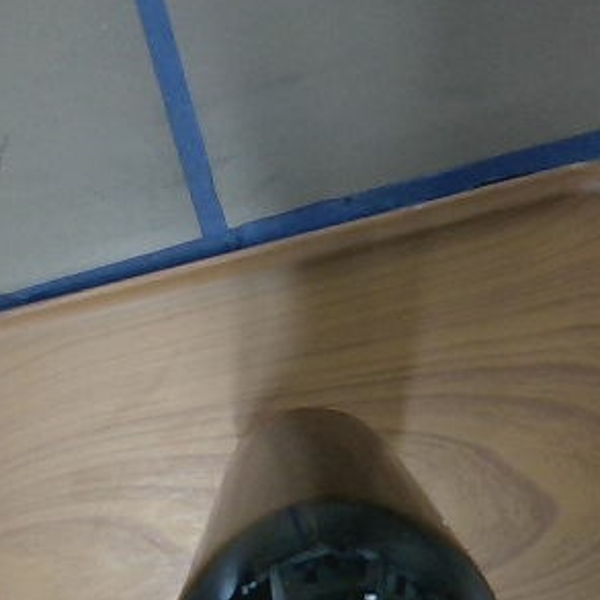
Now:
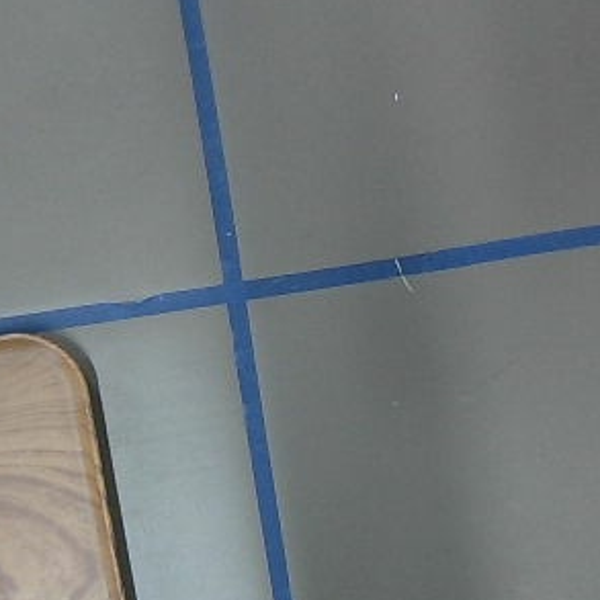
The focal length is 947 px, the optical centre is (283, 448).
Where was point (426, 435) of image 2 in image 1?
out of view
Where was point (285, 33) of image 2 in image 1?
out of view
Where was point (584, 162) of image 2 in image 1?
out of view
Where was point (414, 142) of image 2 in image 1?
out of view
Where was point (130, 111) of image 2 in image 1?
out of view
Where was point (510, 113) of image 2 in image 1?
out of view
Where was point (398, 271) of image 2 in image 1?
out of view
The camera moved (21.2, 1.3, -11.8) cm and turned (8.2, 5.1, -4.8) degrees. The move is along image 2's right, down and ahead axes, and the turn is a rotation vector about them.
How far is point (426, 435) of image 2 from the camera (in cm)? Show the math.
Match in image 1: out of view, so can't triangulate
Estimated depth: about 50.1 cm
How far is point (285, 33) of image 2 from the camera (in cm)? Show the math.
Match in image 1: out of view, so can't triangulate
Estimated depth: about 47.1 cm
